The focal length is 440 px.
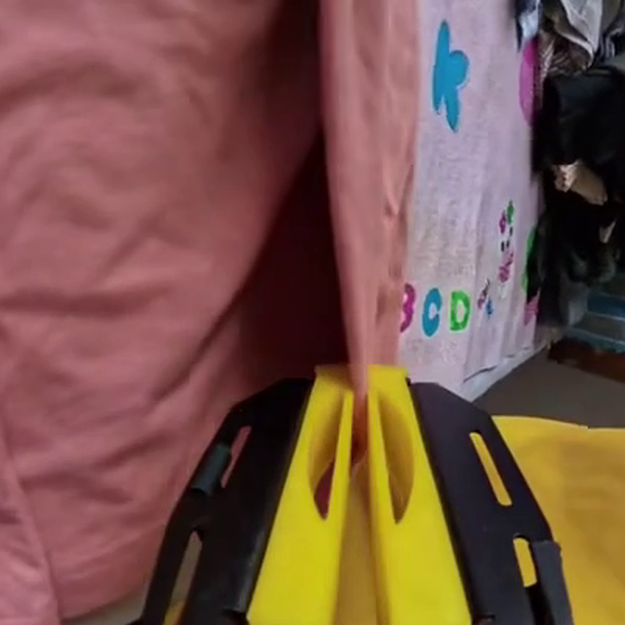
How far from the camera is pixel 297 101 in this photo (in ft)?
0.559

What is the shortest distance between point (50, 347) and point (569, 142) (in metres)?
0.740

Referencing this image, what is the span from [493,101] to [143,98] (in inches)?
16.25

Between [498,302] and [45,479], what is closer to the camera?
[45,479]

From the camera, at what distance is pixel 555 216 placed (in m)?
0.796

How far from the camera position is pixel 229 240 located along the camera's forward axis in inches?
6.21

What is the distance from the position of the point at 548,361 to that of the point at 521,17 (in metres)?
1.300

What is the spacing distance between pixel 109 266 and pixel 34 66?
61 mm

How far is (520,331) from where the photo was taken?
79.4 cm

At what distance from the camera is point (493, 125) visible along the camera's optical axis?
0.428 m

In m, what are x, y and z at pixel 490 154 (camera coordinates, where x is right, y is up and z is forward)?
(0.188, 0.176, 0.437)

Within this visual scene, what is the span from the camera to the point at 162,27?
11.7 cm

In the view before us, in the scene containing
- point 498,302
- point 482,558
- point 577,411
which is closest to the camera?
point 482,558

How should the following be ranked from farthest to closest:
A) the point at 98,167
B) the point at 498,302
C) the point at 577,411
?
the point at 577,411 → the point at 498,302 → the point at 98,167

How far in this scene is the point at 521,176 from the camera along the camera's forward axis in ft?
1.885

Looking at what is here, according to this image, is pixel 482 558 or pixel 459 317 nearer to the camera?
pixel 482 558

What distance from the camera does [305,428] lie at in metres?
0.097

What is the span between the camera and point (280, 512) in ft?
0.250

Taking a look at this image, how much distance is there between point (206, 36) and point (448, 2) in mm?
252

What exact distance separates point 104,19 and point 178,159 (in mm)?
49

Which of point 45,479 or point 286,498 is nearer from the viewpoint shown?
point 286,498

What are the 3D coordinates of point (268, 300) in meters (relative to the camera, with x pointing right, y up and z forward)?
(-0.019, 0.005, 0.183)

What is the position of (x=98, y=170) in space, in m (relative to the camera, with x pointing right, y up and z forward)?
(-0.060, 0.041, 0.114)
